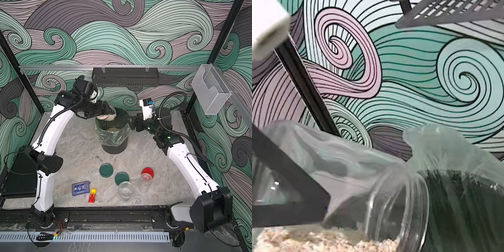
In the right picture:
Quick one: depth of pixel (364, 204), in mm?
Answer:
Around 199 mm.
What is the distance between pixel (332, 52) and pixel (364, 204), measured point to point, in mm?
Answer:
~593 mm
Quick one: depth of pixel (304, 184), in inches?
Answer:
Maybe 6.8 in.
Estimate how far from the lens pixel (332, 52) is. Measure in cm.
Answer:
75.9 cm from the camera.
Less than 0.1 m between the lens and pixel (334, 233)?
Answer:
No
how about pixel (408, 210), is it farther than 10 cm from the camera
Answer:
Yes
